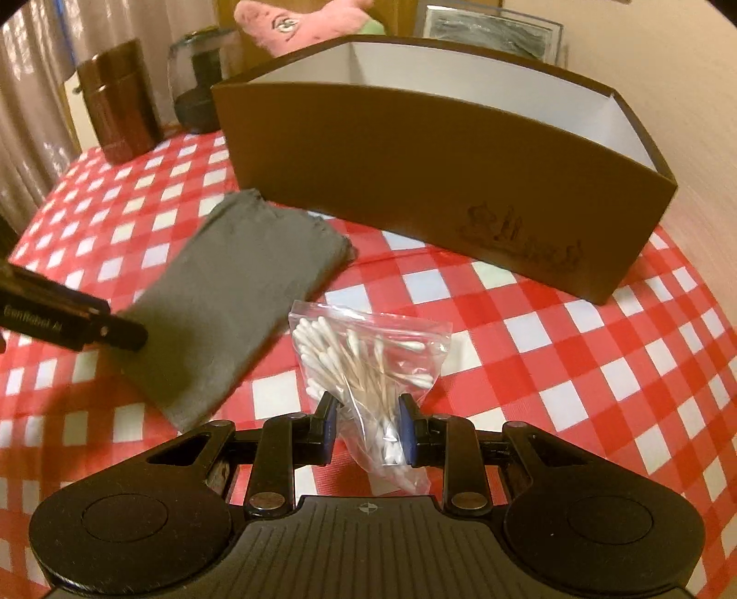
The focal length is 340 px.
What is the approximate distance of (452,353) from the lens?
0.20 metres

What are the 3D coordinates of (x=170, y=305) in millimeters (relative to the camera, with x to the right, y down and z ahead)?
(-148, -10, 226)

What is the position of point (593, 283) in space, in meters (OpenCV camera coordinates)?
(0.163, -0.025, 0.209)

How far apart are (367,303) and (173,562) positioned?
7.83 inches

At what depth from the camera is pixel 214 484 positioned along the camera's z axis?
0.214ft

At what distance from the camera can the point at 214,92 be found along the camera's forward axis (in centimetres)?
21.5

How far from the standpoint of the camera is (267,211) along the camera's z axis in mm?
277

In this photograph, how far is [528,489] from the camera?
0.06 metres

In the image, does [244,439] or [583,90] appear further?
[583,90]

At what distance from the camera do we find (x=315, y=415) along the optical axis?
0.11m

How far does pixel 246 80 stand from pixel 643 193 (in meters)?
0.32

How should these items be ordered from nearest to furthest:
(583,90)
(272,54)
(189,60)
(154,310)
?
(154,310) → (583,90) → (189,60) → (272,54)

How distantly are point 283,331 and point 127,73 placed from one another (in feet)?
1.54

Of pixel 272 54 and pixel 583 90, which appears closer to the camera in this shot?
pixel 583 90

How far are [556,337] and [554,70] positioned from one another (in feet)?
1.02

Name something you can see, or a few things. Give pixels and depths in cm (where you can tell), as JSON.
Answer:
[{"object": "brown canister", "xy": [120, 101], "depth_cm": 32.7}, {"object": "dark glass vessel", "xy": [198, 78]}, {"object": "pink plush toy", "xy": [300, 20]}, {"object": "cloth", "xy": [230, 295], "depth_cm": 22.7}, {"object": "box", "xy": [438, 170], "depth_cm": 20.4}]

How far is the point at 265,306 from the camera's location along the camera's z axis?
8.59 inches

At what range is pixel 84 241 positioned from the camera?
29.2 cm
